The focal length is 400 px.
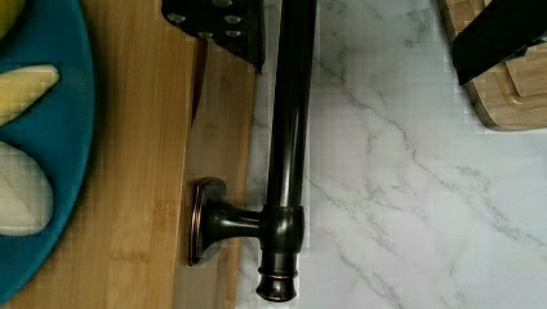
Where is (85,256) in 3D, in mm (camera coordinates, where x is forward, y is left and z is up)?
(213, 103, -57)

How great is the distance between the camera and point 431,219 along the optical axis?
1.007ft

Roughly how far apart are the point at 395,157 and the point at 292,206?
117 mm

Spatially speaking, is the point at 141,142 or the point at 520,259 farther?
the point at 520,259

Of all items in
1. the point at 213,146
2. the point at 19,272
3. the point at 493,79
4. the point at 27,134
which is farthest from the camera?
the point at 493,79

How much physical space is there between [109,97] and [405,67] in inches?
8.59

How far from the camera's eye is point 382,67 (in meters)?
0.317

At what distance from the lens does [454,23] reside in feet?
0.958

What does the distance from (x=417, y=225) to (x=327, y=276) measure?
0.082m

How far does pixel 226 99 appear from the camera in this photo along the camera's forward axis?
10.71 inches

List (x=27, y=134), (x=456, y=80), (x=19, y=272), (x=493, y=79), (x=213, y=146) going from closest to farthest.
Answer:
1. (x=19, y=272)
2. (x=27, y=134)
3. (x=213, y=146)
4. (x=493, y=79)
5. (x=456, y=80)

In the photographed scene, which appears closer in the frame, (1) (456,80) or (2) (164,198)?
(2) (164,198)

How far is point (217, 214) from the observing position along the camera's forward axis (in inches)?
9.14

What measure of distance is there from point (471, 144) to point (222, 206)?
0.639 ft

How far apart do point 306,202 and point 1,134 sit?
0.692 ft

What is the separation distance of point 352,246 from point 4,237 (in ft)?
0.763

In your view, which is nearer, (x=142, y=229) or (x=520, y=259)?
(x=142, y=229)

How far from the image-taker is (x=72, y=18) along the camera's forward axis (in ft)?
0.633

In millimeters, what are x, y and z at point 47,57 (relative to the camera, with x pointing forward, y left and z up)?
(212, 124, 50)

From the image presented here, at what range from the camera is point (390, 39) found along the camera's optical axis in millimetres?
317

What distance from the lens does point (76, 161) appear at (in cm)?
19.3

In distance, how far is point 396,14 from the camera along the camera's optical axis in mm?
316

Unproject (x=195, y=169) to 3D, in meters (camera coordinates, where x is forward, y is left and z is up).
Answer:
(0.227, 0.048, -0.011)
